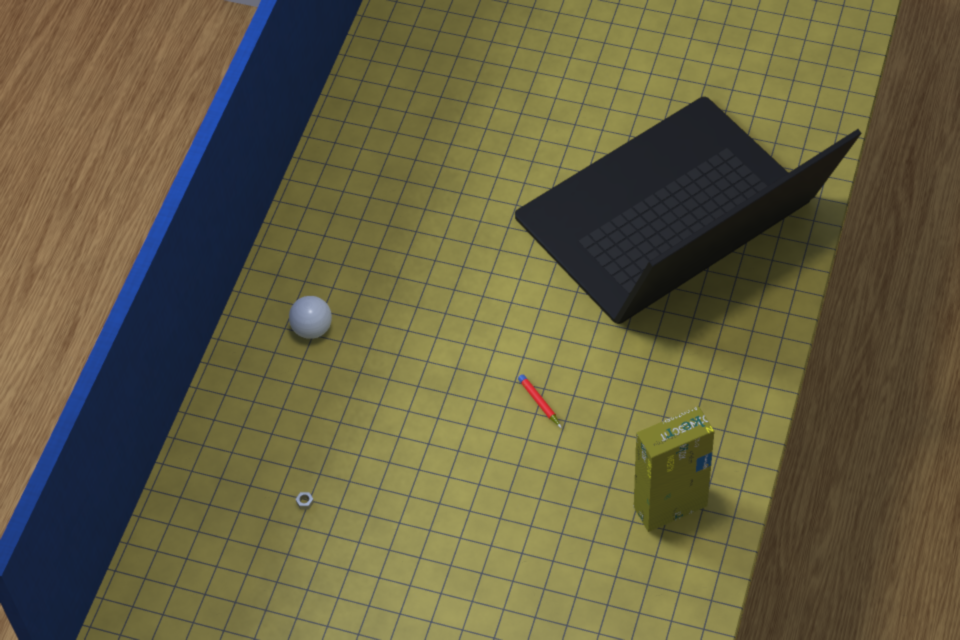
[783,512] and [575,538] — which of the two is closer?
[575,538]

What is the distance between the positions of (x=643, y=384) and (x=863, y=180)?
126.0cm

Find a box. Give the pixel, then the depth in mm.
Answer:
(673, 468), 2554 mm

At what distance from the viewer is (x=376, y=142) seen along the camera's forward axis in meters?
3.03

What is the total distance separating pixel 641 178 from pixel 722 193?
4.49 inches

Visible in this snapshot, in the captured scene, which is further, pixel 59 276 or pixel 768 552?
pixel 59 276

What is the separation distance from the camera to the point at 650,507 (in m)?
2.61

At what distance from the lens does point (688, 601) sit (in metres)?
2.60

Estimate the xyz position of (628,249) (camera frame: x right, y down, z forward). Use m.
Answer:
(0.201, -0.096, 2.890)

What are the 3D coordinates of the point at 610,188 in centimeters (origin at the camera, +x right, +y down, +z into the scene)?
(18.1, -18.2, 295.2)

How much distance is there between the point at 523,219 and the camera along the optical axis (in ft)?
9.61

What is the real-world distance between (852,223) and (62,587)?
5.986 feet

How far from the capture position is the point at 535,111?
3052mm

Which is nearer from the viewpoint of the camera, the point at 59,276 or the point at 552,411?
the point at 552,411

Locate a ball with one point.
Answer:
[310, 317]

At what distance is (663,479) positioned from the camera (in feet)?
8.41

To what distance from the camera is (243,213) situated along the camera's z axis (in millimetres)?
2867

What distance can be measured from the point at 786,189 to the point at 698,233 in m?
0.17

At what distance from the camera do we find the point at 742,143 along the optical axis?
117.62 inches
